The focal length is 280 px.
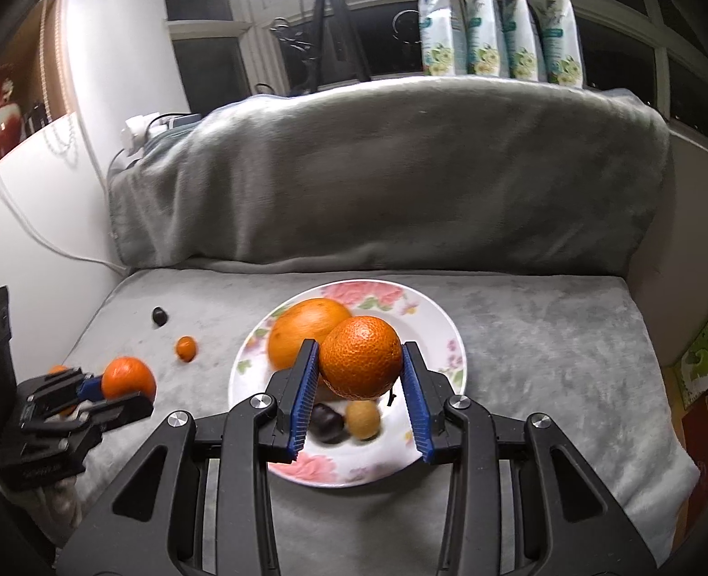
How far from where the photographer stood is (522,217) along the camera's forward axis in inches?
8.81

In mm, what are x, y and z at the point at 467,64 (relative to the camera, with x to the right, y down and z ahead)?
(161, -313, 276)

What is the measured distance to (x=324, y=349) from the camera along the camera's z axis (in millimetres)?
111

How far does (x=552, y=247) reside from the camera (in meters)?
0.230

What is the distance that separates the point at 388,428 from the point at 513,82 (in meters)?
0.285

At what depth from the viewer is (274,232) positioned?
0.314m

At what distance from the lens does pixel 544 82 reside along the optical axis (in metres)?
0.240

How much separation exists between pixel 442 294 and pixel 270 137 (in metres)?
0.227

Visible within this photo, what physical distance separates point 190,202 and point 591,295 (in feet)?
1.567

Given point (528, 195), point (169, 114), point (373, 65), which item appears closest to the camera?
point (528, 195)

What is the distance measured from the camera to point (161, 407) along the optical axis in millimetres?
218

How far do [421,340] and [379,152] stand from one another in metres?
0.163

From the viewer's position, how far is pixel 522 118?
0.544ft

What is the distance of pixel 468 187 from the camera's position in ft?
0.735

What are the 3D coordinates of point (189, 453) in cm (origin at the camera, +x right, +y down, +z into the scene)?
(-4.5, 4.5, 5.7)

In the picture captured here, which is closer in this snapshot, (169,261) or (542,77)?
(542,77)

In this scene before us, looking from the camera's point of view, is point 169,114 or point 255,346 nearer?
point 255,346

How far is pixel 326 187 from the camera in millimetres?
259

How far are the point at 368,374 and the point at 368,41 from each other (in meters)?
1.735

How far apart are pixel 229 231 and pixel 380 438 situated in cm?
31.6

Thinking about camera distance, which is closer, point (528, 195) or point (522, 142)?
point (522, 142)

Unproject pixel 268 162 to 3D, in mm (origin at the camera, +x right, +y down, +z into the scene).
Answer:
(-85, -123, 249)

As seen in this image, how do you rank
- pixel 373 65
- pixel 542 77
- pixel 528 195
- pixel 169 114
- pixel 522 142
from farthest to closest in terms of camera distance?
pixel 373 65 > pixel 169 114 > pixel 542 77 > pixel 528 195 > pixel 522 142
